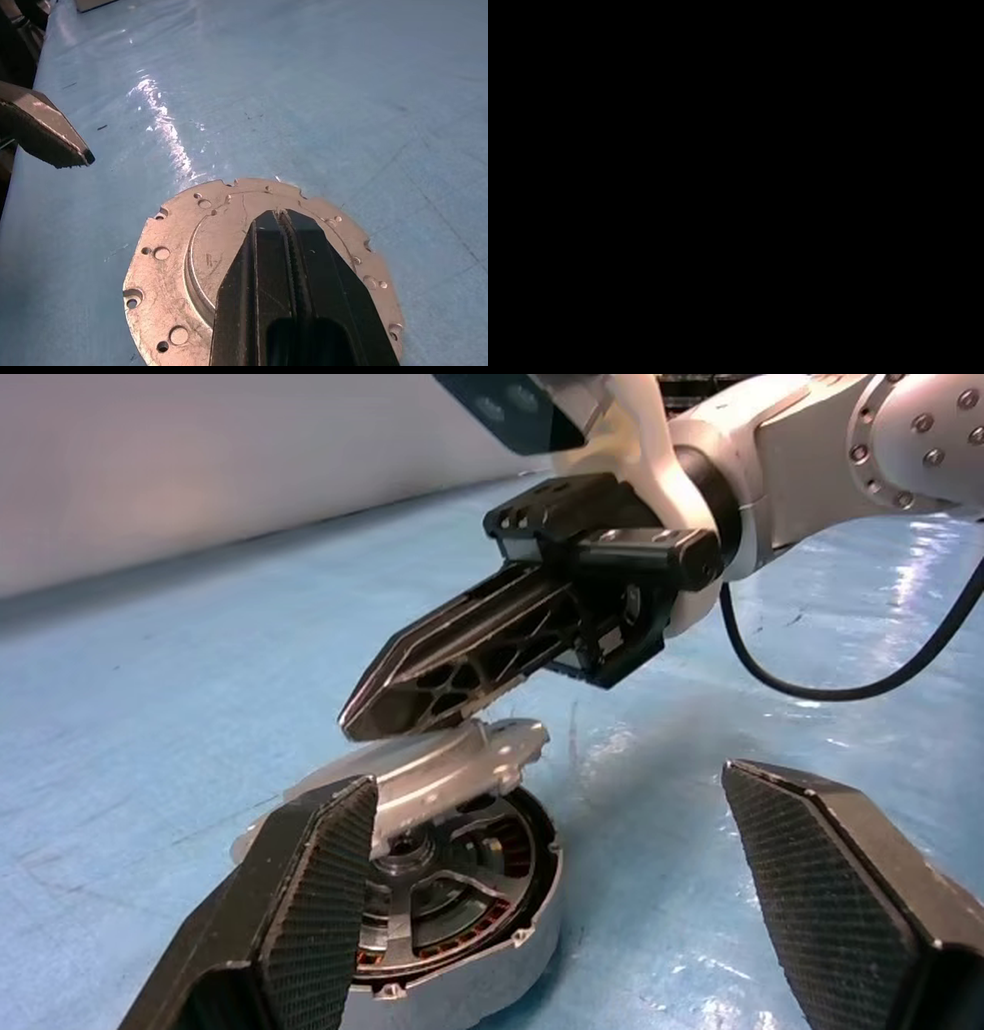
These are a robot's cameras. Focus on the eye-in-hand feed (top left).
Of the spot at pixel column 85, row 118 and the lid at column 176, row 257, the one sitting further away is the spot at pixel column 85, row 118.
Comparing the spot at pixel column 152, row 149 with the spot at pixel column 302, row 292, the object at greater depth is the spot at pixel column 152, row 149.
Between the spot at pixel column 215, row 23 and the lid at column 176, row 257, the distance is 0.390 metres.
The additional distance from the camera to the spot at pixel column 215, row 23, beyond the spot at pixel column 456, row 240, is 0.262 metres.
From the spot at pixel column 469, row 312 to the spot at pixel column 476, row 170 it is 0.089 metres.
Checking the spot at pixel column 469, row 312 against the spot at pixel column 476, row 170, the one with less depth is the spot at pixel column 469, row 312.
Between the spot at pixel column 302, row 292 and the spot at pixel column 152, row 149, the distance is 0.213 metres.
